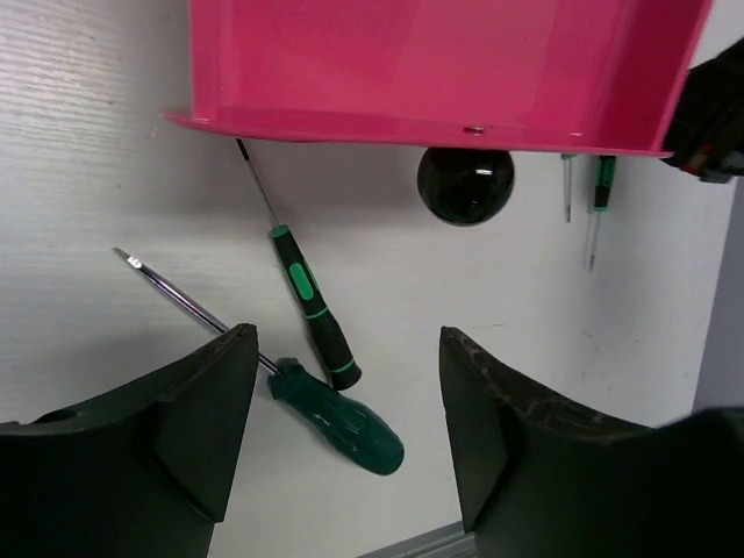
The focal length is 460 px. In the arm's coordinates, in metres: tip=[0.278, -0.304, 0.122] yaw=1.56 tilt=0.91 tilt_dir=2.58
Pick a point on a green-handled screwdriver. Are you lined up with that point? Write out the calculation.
Green-handled screwdriver: at (350, 424)
Spot straight below the gripper: (242, 292)
Gap right in the picture ≈ 0.053 m
Gap up in the picture ≈ -0.078 m
Picture right, in the arm's axes = (cos(yaw), sin(yaw)) = (cos(1.56), sin(1.56)) = (0.011, 1.000)
Picture up, in the arm's axes = (-sin(yaw), cos(yaw)) = (-1.000, 0.011)
Move = gap right · picture right + gap up · picture up = 0.053 · (0.011, 1.000) + (-0.078) · (-1.000, 0.011) = (0.079, 0.052) m
New position = tip + move = (0.278, -0.304) + (0.079, 0.052) = (0.357, -0.252) m
Distance to move = √(0.079² + 0.052²) = 0.095 m
Lined up (within 0.02 m)? 0.095 ≥ 0.02, so no
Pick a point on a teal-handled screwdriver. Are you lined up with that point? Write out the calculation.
Teal-handled screwdriver: at (334, 353)
Spot straight below the gripper: (242, 292)
Gap right in the picture ≈ 0.046 m
Gap up in the picture ≈ -0.038 m
Picture right, in the arm's axes = (cos(yaw), sin(yaw)) = (cos(1.56), sin(1.56)) = (0.011, 1.000)
Picture up, in the arm's axes = (-sin(yaw), cos(yaw)) = (-1.000, 0.011)
Move = gap right · picture right + gap up · picture up = 0.046 · (0.011, 1.000) + (-0.038) · (-1.000, 0.011) = (0.039, 0.046) m
New position = tip + move = (0.278, -0.304) + (0.039, 0.046) = (0.317, -0.258) m
Distance to move = √(0.039² + 0.046²) = 0.060 m
Lined up (within 0.02 m)? 0.060 ≥ 0.02, so no
